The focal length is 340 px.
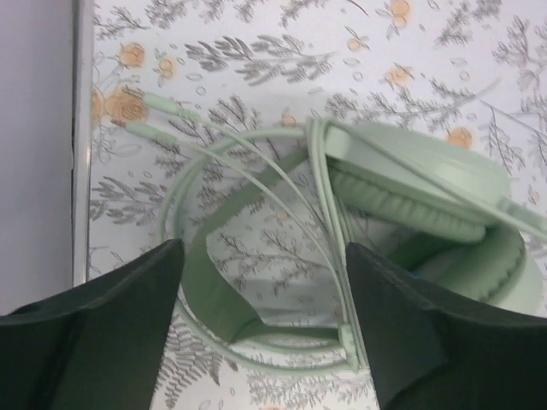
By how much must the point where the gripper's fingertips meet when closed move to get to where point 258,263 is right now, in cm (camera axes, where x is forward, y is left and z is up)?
(11.2, 0.5, -2.5)

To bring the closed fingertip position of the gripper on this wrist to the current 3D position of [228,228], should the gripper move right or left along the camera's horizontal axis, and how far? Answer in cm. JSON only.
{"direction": "left", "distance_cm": 2.8}

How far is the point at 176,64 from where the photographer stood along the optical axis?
248 millimetres

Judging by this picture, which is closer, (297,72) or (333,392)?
(297,72)

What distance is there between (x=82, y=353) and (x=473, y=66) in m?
0.293

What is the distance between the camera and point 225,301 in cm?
24.3

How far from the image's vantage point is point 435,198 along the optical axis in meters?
0.159

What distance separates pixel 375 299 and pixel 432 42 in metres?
0.220

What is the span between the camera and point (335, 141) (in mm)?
188

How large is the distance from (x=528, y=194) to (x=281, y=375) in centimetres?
23.9

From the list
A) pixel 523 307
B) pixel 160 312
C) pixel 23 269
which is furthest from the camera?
pixel 23 269

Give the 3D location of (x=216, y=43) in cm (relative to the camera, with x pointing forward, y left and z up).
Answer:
(24.6, 3.7, 12.1)

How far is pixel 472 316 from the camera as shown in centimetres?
6.9

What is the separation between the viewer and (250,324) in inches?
9.15

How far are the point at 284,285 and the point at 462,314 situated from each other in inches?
7.79

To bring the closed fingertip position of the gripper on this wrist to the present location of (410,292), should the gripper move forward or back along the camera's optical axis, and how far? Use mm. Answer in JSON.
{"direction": "back", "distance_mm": 61}

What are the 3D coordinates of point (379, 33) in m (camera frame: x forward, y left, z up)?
(0.244, -0.083, 0.128)

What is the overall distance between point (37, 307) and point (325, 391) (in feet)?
0.830

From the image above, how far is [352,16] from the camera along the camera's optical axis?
243mm

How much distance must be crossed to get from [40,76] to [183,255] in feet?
0.632

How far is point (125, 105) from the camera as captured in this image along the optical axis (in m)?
0.251

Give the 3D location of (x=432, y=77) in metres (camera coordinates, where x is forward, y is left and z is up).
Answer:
(0.247, -0.123, 0.097)

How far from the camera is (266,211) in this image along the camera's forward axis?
257 millimetres

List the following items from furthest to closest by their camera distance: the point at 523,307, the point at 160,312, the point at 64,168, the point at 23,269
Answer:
1. the point at 64,168
2. the point at 23,269
3. the point at 523,307
4. the point at 160,312

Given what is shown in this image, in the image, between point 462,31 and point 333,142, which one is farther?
point 462,31

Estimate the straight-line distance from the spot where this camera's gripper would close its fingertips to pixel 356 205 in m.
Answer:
0.060
